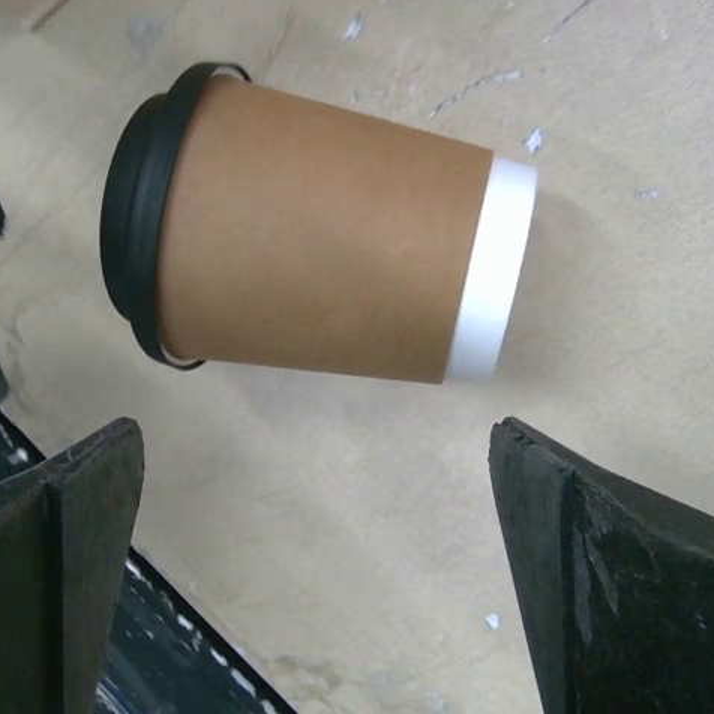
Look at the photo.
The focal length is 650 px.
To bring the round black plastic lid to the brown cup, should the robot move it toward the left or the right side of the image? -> right
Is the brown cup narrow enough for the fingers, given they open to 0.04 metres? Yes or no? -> no
